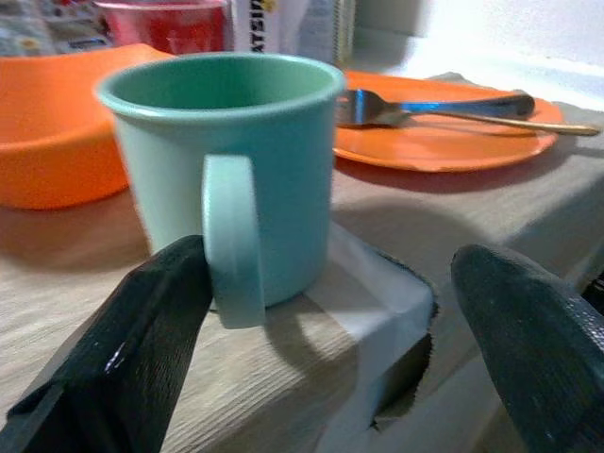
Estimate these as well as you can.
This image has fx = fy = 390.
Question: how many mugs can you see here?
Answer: there is one mug.

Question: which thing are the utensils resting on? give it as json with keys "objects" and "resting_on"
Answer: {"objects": "utensils", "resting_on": "orange plate"}

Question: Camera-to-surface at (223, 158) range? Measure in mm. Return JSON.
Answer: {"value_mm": 94}

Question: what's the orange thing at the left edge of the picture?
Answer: an orange bowl

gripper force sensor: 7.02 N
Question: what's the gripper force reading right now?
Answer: the gripper force sensor reads 7.02 N.

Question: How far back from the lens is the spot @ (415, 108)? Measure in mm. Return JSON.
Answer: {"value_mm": 281}

